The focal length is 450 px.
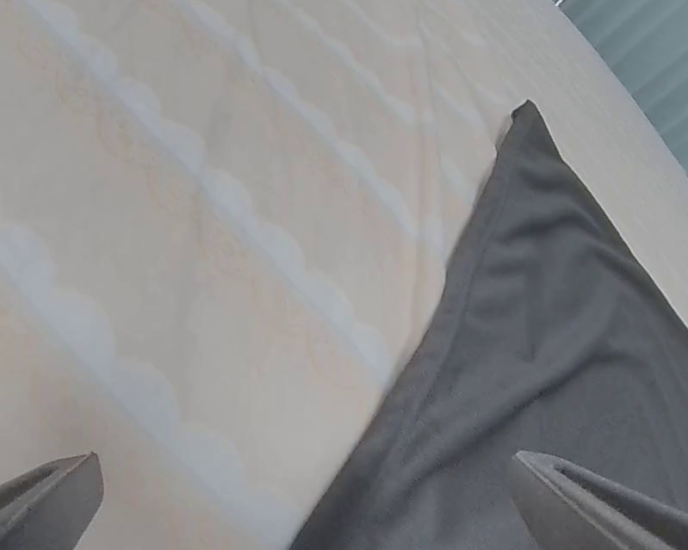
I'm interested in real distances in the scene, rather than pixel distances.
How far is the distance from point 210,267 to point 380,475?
0.317ft

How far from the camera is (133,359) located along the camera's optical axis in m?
0.127

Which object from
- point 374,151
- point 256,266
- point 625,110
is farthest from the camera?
point 625,110

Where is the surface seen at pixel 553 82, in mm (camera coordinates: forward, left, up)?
(551, -290, 258)

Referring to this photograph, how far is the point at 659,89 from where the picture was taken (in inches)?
50.55

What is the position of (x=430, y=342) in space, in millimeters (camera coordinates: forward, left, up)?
(194, -38, -29)

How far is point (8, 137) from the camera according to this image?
0.125 metres

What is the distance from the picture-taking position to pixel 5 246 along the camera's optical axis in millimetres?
115

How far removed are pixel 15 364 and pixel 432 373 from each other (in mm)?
153

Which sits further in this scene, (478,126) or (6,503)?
(478,126)

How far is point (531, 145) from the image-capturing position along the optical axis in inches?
13.50

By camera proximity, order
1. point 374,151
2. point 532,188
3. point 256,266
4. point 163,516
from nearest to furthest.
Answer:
1. point 163,516
2. point 256,266
3. point 374,151
4. point 532,188

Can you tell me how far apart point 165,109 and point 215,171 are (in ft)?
0.116

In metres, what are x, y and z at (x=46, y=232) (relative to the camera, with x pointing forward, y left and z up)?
(0.124, 0.095, 0.013)

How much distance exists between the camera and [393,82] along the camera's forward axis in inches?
11.28

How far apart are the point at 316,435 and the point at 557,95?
555 millimetres

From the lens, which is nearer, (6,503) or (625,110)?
(6,503)

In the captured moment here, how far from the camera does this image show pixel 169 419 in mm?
128

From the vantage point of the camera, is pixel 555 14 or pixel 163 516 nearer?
pixel 163 516

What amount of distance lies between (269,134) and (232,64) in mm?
45

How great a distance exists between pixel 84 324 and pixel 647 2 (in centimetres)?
172.1

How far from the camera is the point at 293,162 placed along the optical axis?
199 mm

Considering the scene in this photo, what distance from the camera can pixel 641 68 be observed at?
1.273 m
